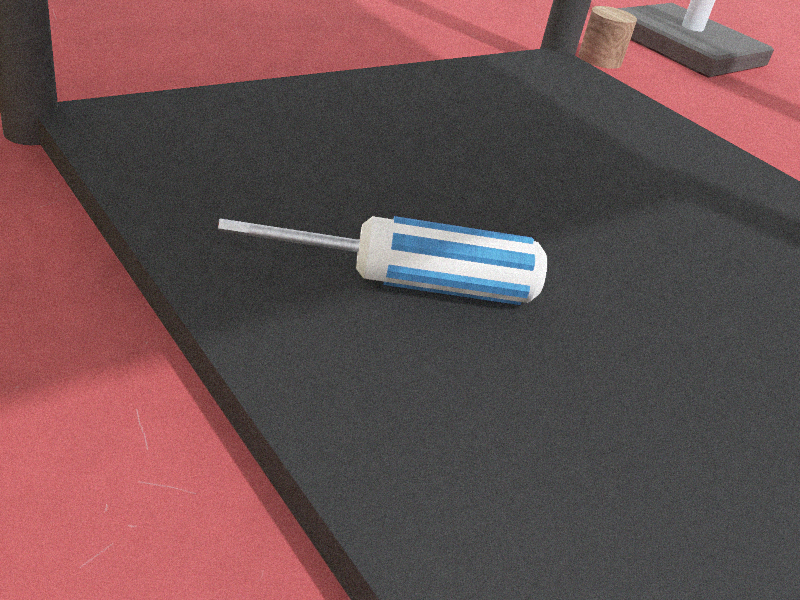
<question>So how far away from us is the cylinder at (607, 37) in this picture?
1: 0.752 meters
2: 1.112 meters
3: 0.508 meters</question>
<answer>3</answer>
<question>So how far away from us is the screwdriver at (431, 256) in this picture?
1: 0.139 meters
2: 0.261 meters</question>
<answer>2</answer>
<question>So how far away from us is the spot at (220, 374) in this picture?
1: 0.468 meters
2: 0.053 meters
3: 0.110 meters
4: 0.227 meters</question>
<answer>4</answer>
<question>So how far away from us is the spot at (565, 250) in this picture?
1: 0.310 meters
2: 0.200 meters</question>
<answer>1</answer>
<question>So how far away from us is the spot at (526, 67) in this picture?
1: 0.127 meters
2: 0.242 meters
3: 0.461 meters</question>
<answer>3</answer>
